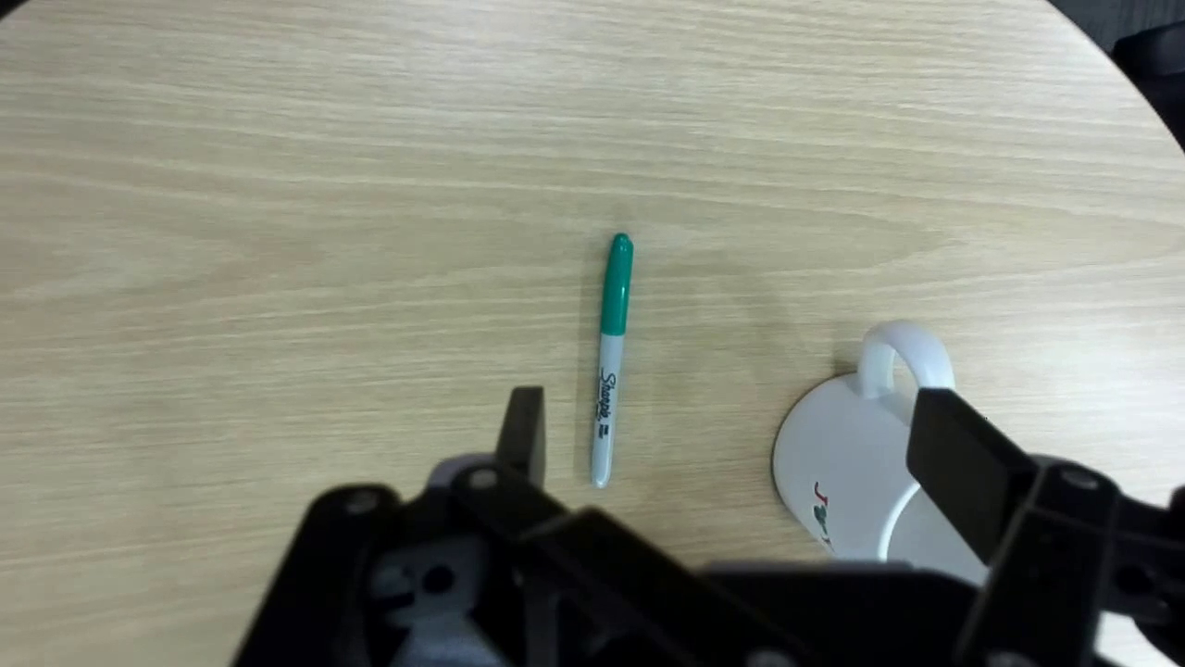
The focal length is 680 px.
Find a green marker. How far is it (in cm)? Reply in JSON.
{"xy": [615, 297], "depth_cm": 34.6}
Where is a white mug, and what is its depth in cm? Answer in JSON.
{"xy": [849, 489], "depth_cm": 32.4}
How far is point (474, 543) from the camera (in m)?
0.111
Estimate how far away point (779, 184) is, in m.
0.359
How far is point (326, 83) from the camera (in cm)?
31.3
